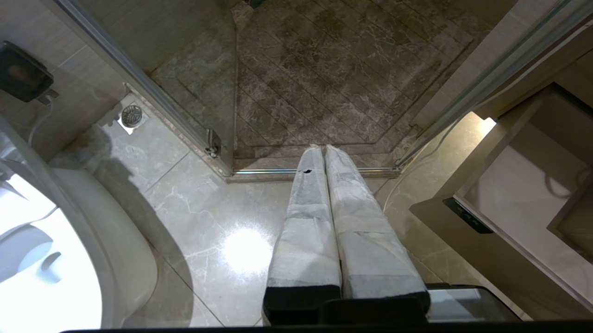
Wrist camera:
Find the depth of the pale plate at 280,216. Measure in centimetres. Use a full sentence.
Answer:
This image doesn't seem to have a pale plate in it.
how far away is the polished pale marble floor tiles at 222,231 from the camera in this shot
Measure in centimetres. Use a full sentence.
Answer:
Along the camera's viewing axis, the polished pale marble floor tiles at 222,231 is 101.1 cm out.
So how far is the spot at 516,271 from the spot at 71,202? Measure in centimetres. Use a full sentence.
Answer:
Between the spot at 516,271 and the spot at 71,202, the distance is 100.2 cm.
